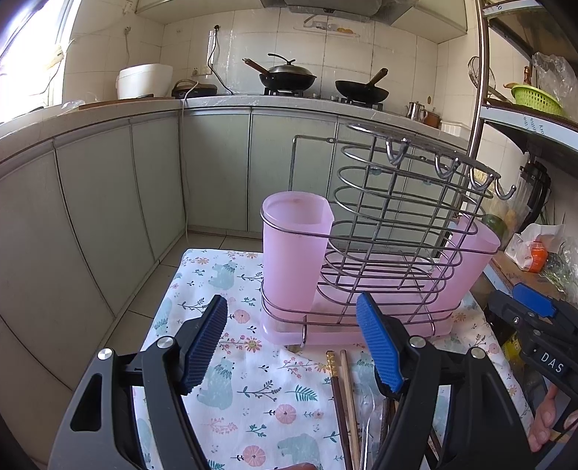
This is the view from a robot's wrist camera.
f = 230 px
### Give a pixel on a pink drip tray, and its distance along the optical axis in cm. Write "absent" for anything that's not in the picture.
(350,330), 23.5cm

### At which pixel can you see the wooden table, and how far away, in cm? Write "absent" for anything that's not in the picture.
absent

